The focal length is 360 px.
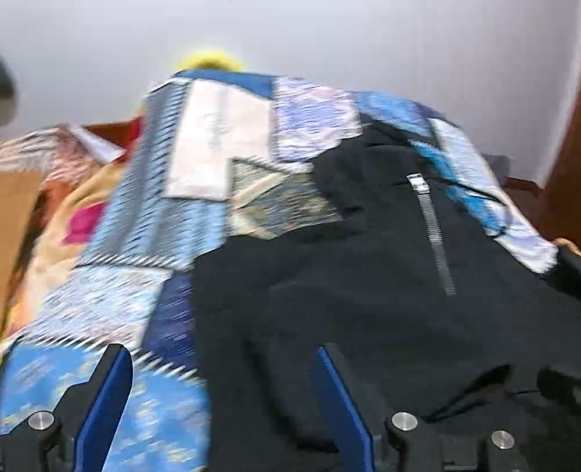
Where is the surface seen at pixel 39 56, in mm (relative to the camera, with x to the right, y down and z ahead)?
(-962, -761, 1036)

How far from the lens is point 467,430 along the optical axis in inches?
8.56

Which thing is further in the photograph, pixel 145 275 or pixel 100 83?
pixel 100 83

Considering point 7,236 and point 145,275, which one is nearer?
point 145,275

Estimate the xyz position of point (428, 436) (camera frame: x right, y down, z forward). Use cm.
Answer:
(3.5, 4.6, 7.2)

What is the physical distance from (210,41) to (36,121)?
82.7 centimetres

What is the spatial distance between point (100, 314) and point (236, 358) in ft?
0.411

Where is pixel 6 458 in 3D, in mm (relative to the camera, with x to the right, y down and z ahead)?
(-58, 47, 46)

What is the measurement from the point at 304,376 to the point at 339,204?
0.238 meters

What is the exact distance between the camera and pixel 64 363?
213 mm

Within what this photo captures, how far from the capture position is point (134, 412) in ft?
0.694

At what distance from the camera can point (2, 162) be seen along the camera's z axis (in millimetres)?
668

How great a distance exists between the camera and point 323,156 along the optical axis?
0.521 metres

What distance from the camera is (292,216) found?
47.1 centimetres

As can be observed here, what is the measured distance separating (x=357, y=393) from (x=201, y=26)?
140.5cm

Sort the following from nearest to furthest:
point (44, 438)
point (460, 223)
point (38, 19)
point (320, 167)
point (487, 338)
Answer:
point (44, 438) < point (487, 338) < point (460, 223) < point (320, 167) < point (38, 19)

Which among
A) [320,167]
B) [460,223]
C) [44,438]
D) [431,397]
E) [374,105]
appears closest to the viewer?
[44,438]

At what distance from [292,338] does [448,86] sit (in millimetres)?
1649

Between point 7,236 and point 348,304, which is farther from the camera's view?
point 7,236

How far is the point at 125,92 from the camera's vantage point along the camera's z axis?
1254 millimetres

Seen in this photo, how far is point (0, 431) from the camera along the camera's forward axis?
0.558ft

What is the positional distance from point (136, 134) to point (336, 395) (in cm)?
60.0

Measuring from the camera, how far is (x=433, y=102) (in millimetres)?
1533
